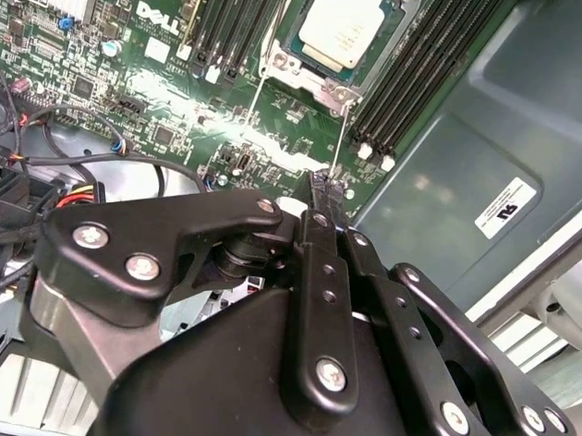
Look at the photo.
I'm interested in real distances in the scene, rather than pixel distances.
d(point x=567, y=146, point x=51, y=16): 287 mm.
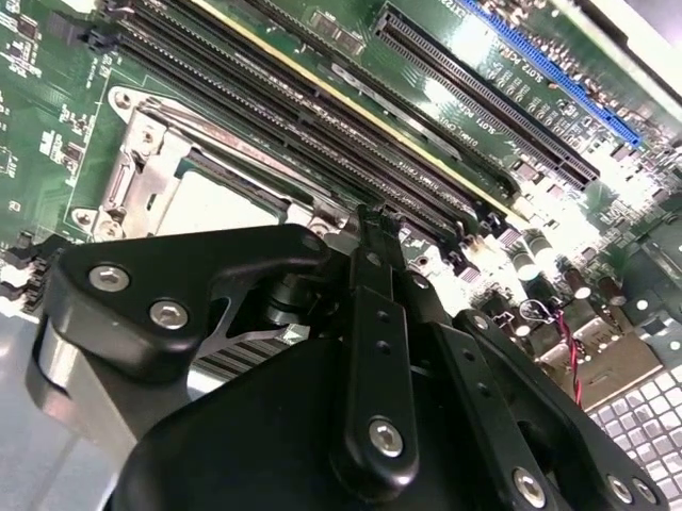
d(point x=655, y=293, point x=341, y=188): 130 mm.
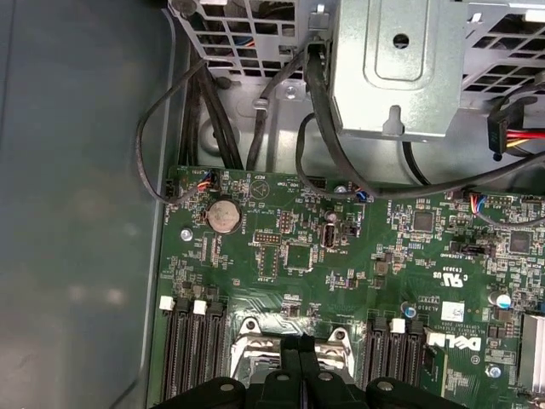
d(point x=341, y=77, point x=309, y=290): 129 mm.
